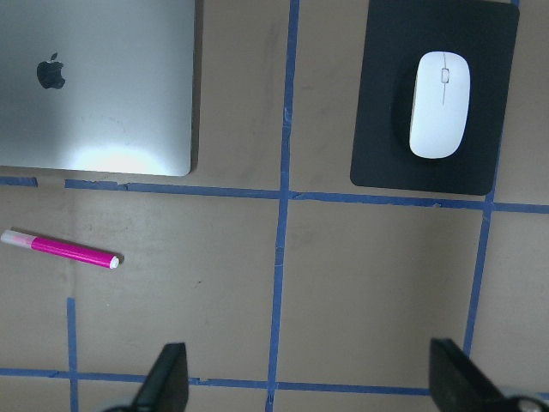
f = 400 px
is the mouse at (440, 105) over 12 cm wide
(yes/no) no
Whats the length of the mouse at (440, 105)
(Unit: cm) Roughly is fine. Reply in plain English. I'd guess 11 cm.
What is the direct line distance between the mouse at (440, 105) and the pen at (61, 248) (cm)? Roughly is fine. Reply in plain English. About 45 cm, straight-line.
